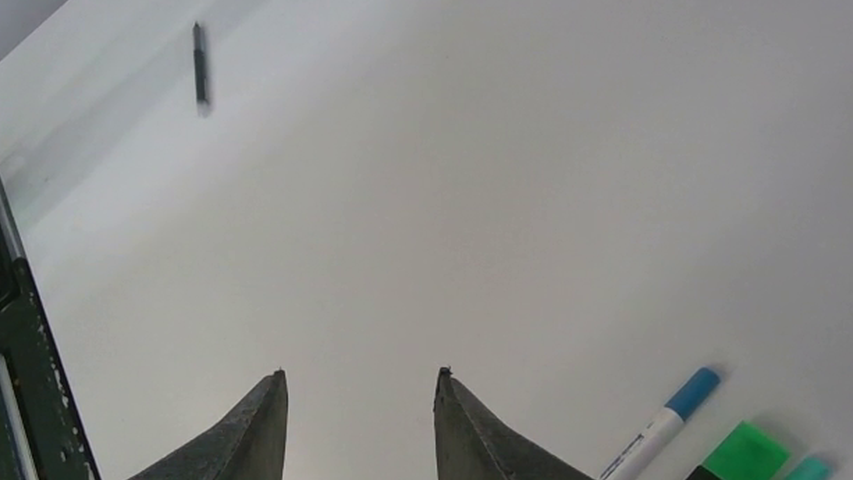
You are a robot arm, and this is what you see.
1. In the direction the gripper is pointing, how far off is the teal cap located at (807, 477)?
Approx. 4.2 cm
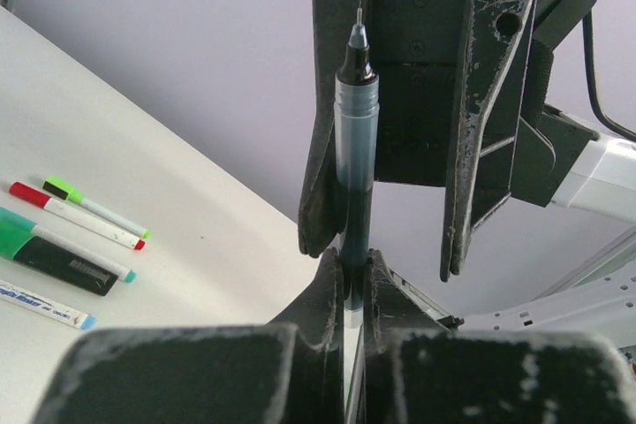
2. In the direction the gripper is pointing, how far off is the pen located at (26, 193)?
Approx. 15.9 cm
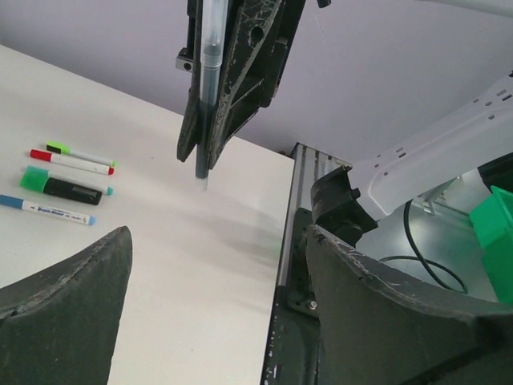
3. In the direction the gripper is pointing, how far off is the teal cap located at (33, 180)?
Approx. 23.2 cm
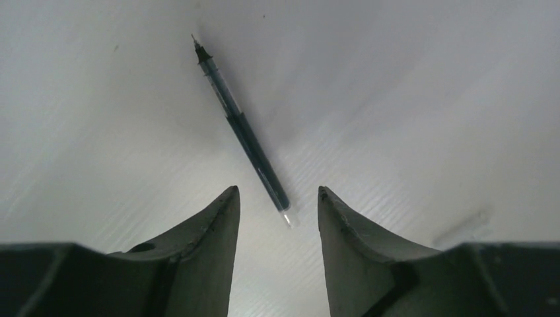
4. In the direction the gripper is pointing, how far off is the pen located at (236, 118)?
Approx. 3.5 cm
